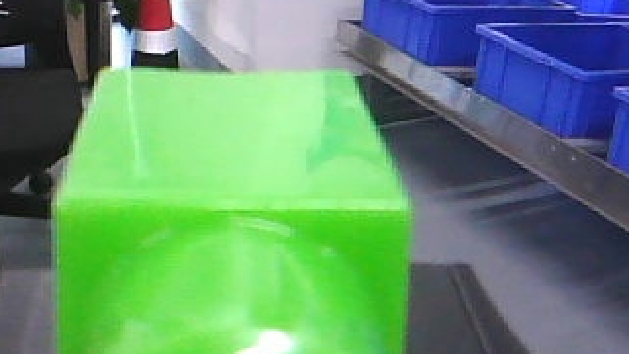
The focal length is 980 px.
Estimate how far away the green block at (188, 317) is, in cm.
8.4
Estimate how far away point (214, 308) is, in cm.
7.7
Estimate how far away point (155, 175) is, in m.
0.089
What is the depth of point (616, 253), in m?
2.166
